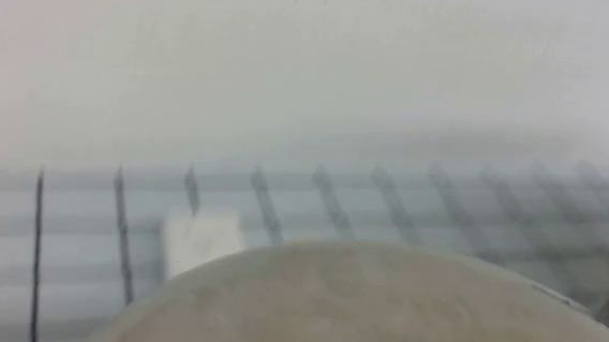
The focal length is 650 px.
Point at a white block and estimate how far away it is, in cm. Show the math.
Pixel: (207, 236)
Edge pixels: (165, 246), (244, 239)
Size in the image = √((244 − 165)² + (246 − 239)²) = 79 px
Physical size ≈ 4.5 cm
Distance = focal length × physical size / size in the image = 650 × 4.5 / 79 = 37.0 cm
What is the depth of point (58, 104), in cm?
40.9
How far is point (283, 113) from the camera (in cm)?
45.9
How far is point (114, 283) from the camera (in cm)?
36.2
